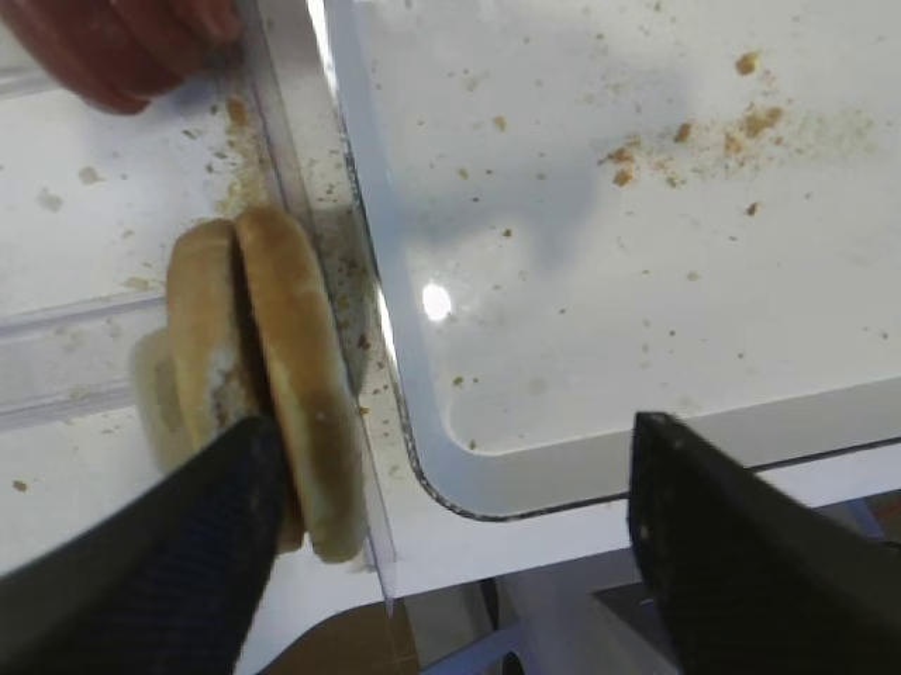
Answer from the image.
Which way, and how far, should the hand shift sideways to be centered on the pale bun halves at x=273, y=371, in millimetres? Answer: The sideways correction needed to align the end effector with the pale bun halves at x=273, y=371 is 36 mm to the left.
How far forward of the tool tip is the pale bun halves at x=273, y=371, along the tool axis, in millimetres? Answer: Only counting the approach direction, the pale bun halves at x=273, y=371 is forward of the fingertip plane by 21 mm.
